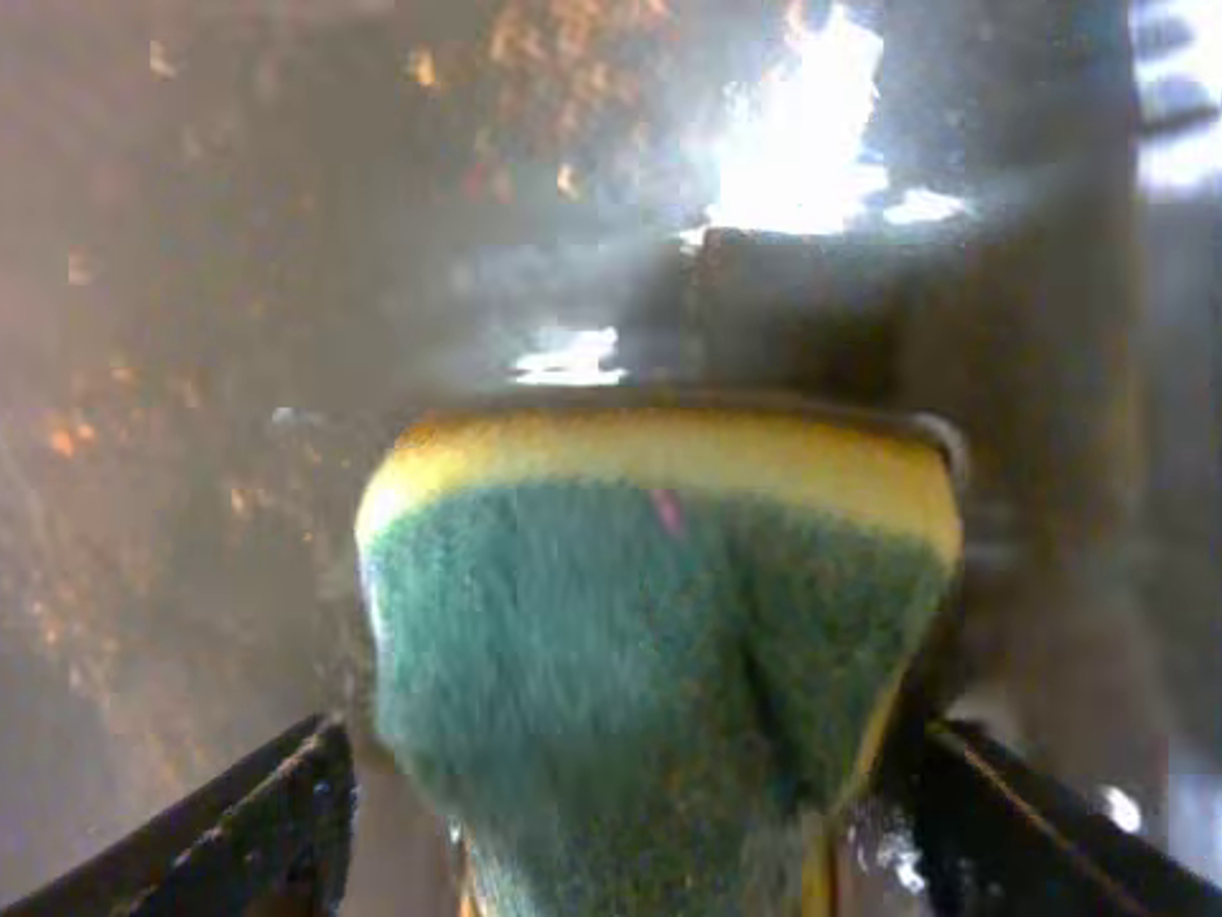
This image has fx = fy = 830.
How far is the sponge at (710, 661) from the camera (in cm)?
7.7
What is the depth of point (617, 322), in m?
0.089
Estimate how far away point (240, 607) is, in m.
0.103
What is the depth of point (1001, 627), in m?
0.089
